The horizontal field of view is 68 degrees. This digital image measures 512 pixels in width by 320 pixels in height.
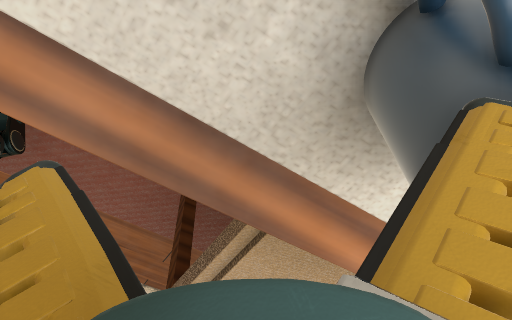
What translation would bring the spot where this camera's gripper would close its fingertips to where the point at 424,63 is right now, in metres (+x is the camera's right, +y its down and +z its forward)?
(0.064, -0.040, 0.026)

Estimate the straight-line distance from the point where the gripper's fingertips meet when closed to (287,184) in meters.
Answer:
0.132

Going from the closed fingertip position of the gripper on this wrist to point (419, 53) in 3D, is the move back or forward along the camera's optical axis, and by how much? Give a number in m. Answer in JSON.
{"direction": "forward", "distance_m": 0.032}

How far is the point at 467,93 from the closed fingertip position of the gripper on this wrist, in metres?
0.070

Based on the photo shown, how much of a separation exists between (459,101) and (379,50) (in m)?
0.069

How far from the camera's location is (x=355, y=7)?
0.576ft

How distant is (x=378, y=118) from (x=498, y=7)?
0.082 metres

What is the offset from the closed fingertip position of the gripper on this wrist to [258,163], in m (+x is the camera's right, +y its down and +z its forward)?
(0.001, -0.001, 0.118)

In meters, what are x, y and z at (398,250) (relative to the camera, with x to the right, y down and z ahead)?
(0.025, 0.016, 0.067)

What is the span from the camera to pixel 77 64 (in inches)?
7.59

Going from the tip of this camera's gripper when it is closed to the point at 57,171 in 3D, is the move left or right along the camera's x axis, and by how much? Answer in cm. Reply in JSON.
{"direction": "left", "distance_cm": 5.9}

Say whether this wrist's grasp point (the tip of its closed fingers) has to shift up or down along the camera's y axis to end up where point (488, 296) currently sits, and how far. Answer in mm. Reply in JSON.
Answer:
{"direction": "down", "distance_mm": 18}

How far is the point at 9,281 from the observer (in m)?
0.075

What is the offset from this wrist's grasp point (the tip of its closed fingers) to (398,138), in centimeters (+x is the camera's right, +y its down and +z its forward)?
(5.7, -1.2, 3.6)

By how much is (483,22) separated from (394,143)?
5.4 centimetres

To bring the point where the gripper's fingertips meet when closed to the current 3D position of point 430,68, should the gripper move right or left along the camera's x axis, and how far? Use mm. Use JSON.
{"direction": "right", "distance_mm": 64}

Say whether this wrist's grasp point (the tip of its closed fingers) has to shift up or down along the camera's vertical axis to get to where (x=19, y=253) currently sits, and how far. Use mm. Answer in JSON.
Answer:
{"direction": "down", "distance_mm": 17}

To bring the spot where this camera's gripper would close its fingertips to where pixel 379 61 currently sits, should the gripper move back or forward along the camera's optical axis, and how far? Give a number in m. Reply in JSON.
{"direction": "forward", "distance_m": 0.060}

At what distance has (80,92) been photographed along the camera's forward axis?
202 millimetres

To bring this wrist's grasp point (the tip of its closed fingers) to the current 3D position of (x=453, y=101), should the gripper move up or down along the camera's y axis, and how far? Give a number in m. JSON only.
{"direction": "up", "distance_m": 0.022}
